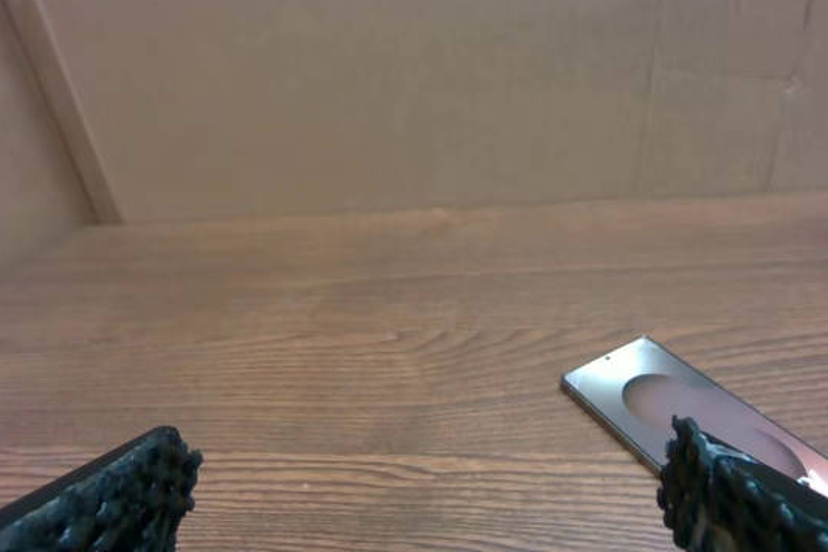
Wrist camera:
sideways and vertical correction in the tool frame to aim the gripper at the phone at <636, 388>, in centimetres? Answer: Go 12.9 centimetres to the right and 13.3 centimetres down.
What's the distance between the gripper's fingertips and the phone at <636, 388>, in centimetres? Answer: Around 26.0 centimetres to the phone at <636, 388>.
